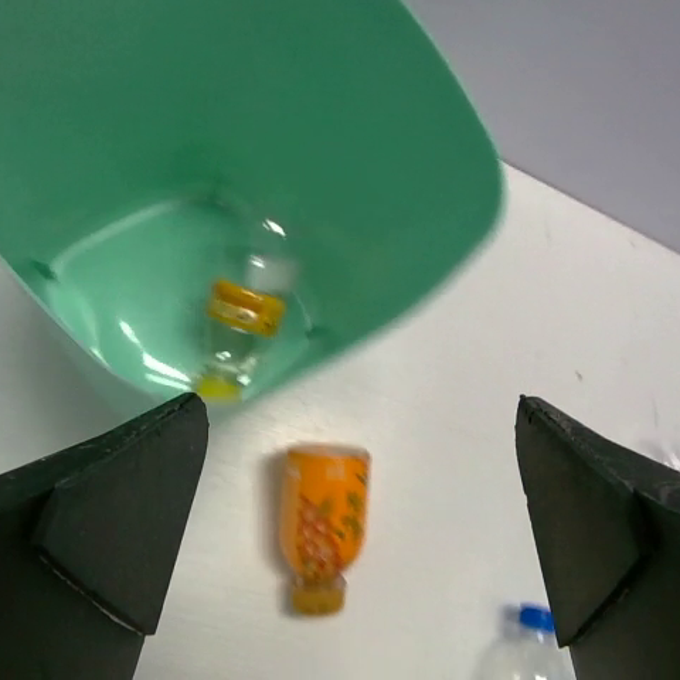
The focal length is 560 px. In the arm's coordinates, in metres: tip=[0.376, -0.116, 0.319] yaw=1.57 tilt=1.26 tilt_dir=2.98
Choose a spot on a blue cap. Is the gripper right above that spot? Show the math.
Blue cap: at (536, 616)
Where the gripper would land: (195, 490)
Error right in the image ≈ 0.275 m
Error up in the image ≈ -0.095 m
Image right, in the arm's axes = (cos(yaw), sin(yaw)) = (cos(1.57), sin(1.57)) = (0.001, 1.000)
Image up, in the arm's axes = (-sin(yaw), cos(yaw)) = (-1.000, 0.001)
Move = error right · image right + error up · image up = 0.275 · (0.001, 1.000) + (-0.095) · (-1.000, 0.001) = (0.095, 0.275) m
Target = tip + move = (0.376, -0.116) + (0.095, 0.275) = (0.471, 0.159) m
Distance to move = √(0.095² + 0.275²) = 0.291 m
Lined up (within 0.02 m)? 0.291 ≥ 0.02, so no
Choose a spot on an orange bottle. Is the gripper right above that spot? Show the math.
Orange bottle: at (325, 475)
Where the gripper would land: (195, 490)
Error right in the image ≈ 0.075 m
Error up in the image ≈ 0.008 m
Image right, in the arm's axes = (cos(yaw), sin(yaw)) = (cos(1.57), sin(1.57)) = (0.001, 1.000)
Image up, in the arm's axes = (-sin(yaw), cos(yaw)) = (-1.000, 0.001)
Move = error right · image right + error up · image up = 0.075 · (0.001, 1.000) + 0.008 · (-1.000, 0.001) = (-0.008, 0.075) m
Target = tip + move = (0.376, -0.116) + (-0.008, 0.075) = (0.368, -0.041) m
Distance to move = √((-0.008)² + 0.075²) = 0.075 m
Lined up (within 0.02 m)? 0.075 ≥ 0.02, so no
